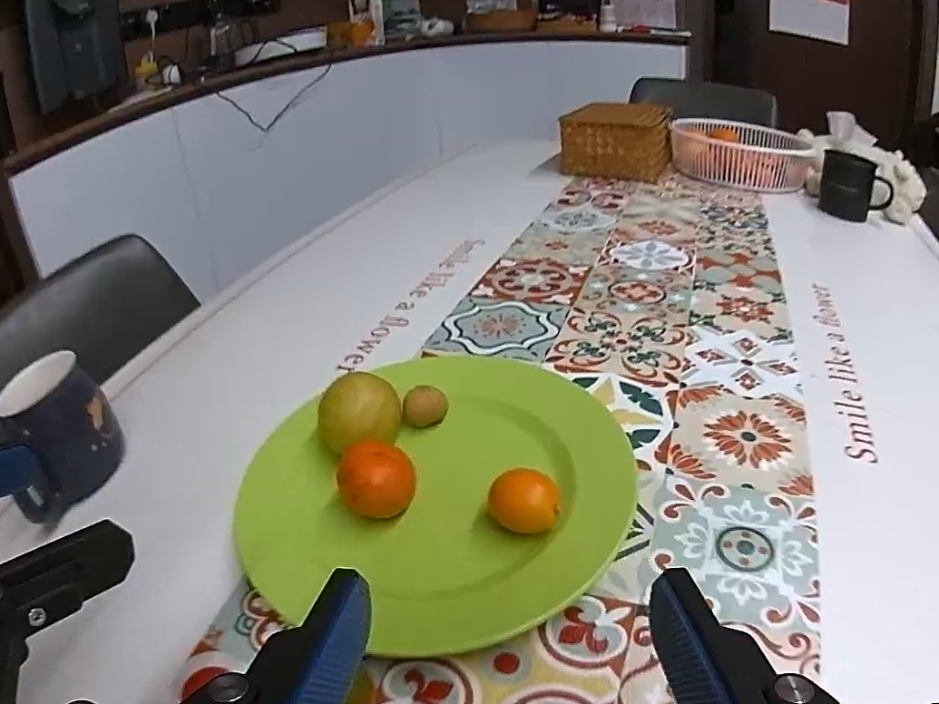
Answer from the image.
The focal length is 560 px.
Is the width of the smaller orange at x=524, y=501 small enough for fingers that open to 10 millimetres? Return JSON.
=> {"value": false}
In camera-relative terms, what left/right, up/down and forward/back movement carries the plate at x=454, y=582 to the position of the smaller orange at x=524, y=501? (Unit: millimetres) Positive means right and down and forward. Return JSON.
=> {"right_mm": 33, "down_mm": -38, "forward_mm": 8}
